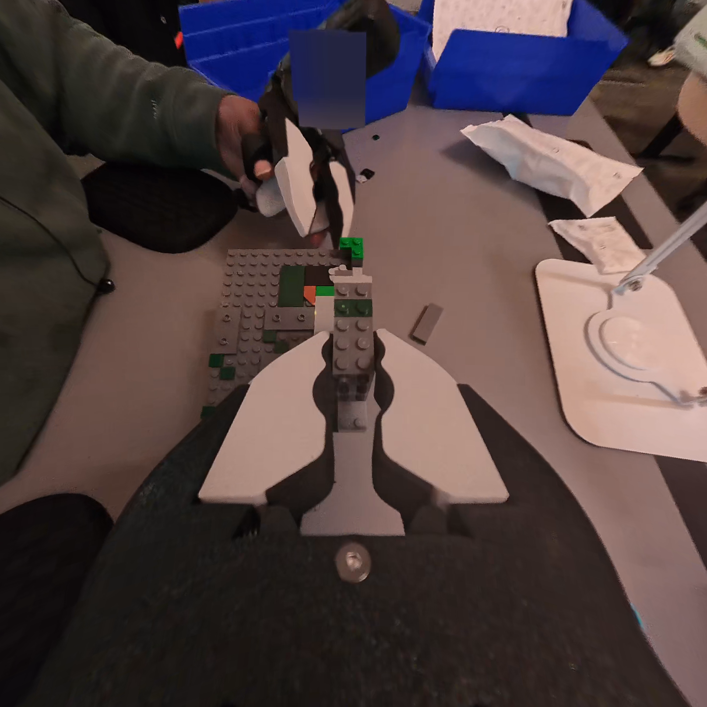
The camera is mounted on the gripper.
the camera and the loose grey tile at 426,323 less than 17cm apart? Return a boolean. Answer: false
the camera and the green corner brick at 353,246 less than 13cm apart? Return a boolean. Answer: false
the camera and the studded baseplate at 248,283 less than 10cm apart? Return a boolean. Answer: false
